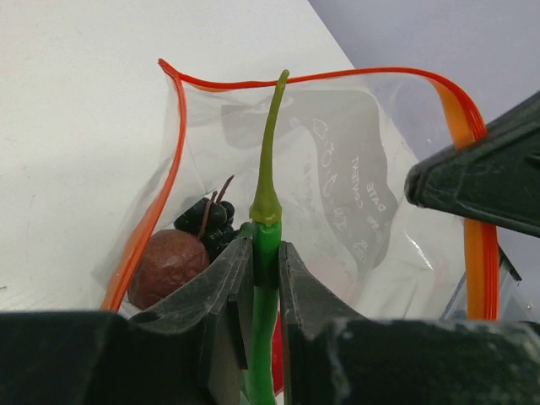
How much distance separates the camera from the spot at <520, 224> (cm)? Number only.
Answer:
11
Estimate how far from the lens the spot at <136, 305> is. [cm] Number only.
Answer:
28
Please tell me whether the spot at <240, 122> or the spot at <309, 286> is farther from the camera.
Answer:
spot at <240, 122>
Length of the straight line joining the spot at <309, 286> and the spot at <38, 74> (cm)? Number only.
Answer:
35
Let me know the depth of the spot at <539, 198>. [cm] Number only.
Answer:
11
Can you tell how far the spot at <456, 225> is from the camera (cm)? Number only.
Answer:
62
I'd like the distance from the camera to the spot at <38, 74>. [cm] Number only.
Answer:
33
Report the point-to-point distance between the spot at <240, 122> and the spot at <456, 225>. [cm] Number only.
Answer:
42
